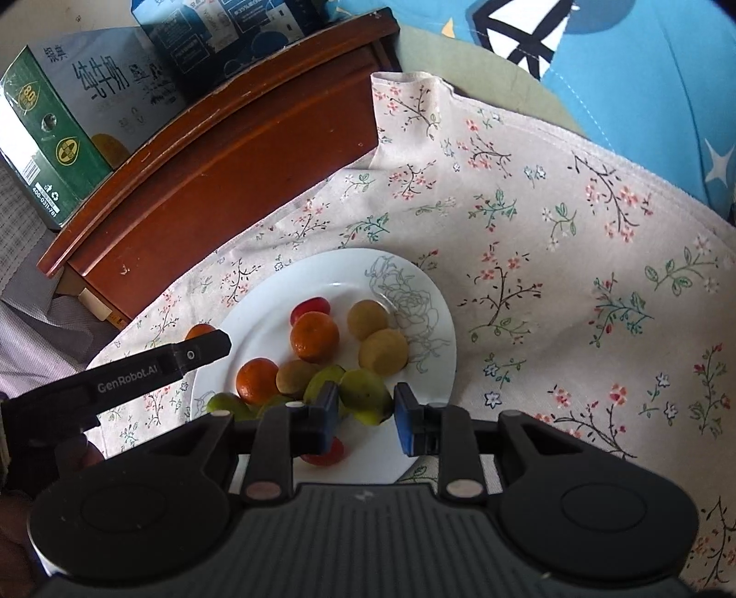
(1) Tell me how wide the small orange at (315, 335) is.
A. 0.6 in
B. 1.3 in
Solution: B
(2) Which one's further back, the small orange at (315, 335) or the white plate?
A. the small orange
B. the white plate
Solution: B
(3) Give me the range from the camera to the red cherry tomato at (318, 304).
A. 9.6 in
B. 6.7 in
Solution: A
